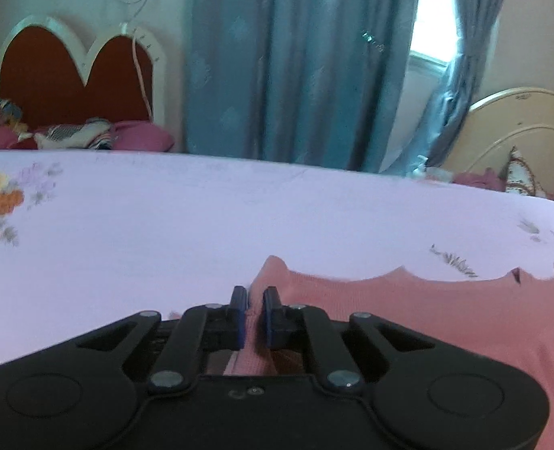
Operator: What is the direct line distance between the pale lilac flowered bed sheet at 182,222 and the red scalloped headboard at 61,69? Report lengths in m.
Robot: 1.308 meters.
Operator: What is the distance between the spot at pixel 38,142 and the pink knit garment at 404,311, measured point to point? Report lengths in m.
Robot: 1.056 meters.
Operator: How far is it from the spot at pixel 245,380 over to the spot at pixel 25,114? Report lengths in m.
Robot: 1.667 meters.
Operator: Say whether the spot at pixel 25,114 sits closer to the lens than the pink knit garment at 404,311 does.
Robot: No.
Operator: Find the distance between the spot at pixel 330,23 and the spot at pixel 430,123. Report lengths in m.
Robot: 0.601 meters.
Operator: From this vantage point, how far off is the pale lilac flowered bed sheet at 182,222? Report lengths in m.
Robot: 0.273 meters.
